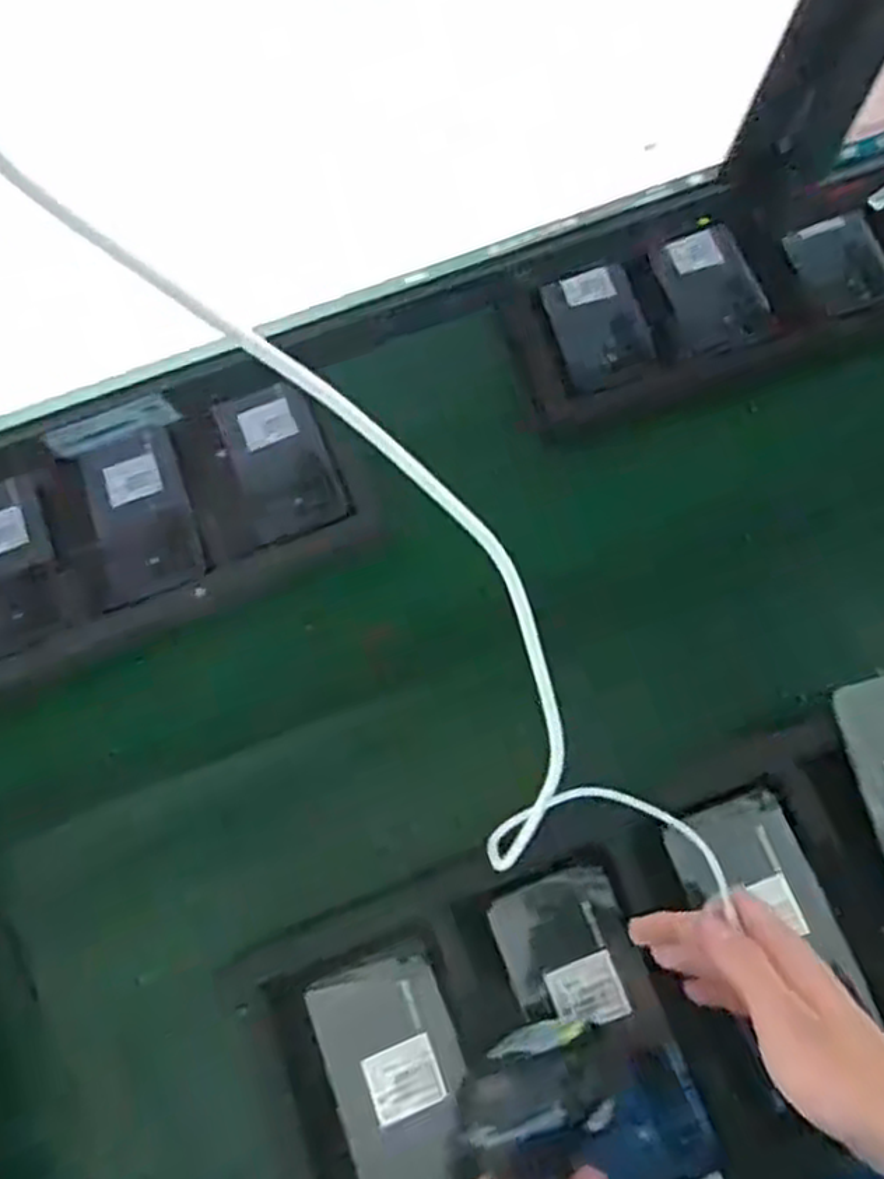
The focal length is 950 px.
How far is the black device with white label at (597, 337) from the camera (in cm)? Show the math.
Edge pixels: (579, 272), (619, 384)
Actual size: about 10.5 cm
Size in the image = sqrt((619 - 579)^2 + (384 - 272)^2) = 119 px
Distance = focal length * actual size / size in the image = 950 * 10.5 / 119 = 83.8 cm
